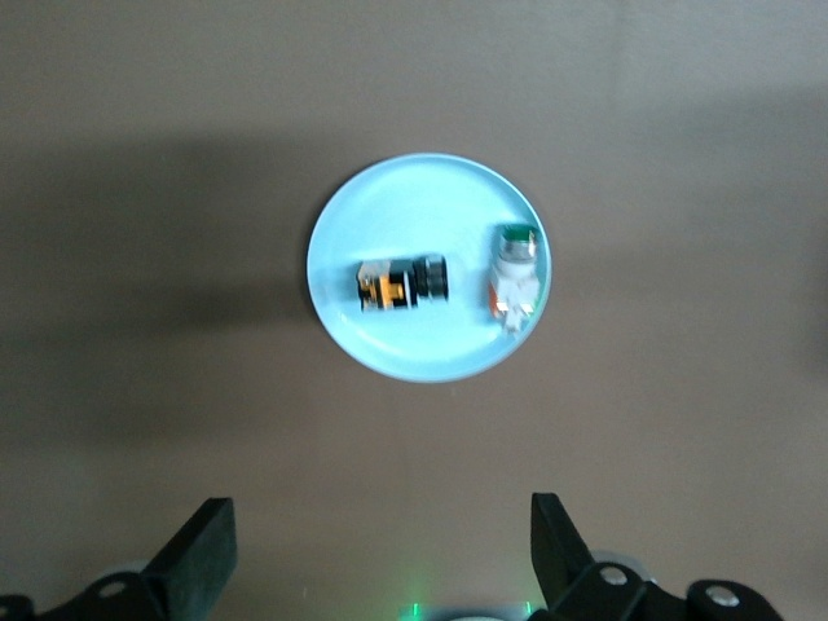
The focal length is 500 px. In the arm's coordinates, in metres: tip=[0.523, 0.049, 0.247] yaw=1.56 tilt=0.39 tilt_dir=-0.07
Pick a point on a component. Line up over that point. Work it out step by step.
Component: at (392, 283)
Spot straight below the gripper: (411, 247)
Gap right in the picture ≈ -0.013 m
Gap up in the picture ≈ -0.016 m
Picture right, in the arm's axes = (cos(yaw), sin(yaw)) = (cos(1.56), sin(1.56)) = (0.011, 1.000)
Picture up, in the arm's axes = (-sin(yaw), cos(yaw)) = (-1.000, 0.011)
Move = gap right × picture right + gap up × picture up = -0.013 × (0.011, 1.000) + (-0.016) × (-1.000, 0.011) = (0.016, -0.013) m
Target = tip + move = (0.523, 0.049) + (0.016, -0.013) = (0.539, 0.036) m
Length of the move = √(0.016² + (-0.013)²) = 0.021 m
Already lined up (within 0.02 m)? 0.021 ≥ 0.02, so no
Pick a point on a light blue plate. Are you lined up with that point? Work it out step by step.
Light blue plate: at (421, 203)
Spot straight below the gripper: (411, 247)
Gap right in the picture ≈ 0.008 m
Gap up in the picture ≈ 0.034 m
Picture right, in the arm's axes = (cos(yaw), sin(yaw)) = (cos(1.56), sin(1.56)) = (0.011, 1.000)
Picture up, in the arm's axes = (-sin(yaw), cos(yaw)) = (-1.000, 0.011)
Move = gap right × picture right + gap up × picture up = 0.008 × (0.011, 1.000) + 0.034 × (-1.000, 0.011) = (-0.034, 0.008) m
Target = tip + move = (0.523, 0.049) + (-0.034, 0.008) = (0.489, 0.057) m
Length of the move = √((-0.034)² + 0.008²) = 0.035 m
Lined up (within 0.02 m)? 0.035 ≥ 0.02, so no
